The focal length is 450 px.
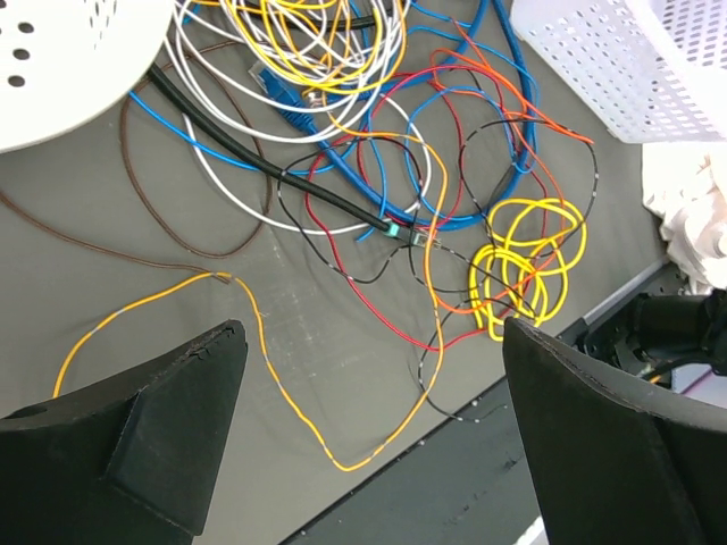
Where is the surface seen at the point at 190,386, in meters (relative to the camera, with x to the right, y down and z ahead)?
(-0.043, 0.027, 0.106)

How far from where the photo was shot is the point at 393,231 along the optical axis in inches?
11.02

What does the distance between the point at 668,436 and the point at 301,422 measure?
21.6 cm

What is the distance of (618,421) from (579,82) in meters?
0.39

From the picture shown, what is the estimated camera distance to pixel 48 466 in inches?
2.39

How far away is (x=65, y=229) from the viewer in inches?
7.83

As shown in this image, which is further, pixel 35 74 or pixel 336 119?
pixel 336 119

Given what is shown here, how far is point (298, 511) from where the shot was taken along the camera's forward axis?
0.819ft

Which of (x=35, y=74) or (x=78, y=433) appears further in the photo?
(x=35, y=74)

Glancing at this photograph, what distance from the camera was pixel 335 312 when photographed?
0.883 feet

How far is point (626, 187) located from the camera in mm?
456

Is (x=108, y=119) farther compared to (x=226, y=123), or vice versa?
(x=226, y=123)

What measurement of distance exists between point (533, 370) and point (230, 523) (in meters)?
0.19

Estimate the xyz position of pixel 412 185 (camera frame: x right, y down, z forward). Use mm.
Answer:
(30, -60, 305)

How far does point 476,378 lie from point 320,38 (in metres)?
0.25

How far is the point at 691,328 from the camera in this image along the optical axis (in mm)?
379

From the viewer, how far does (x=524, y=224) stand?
1.198 ft
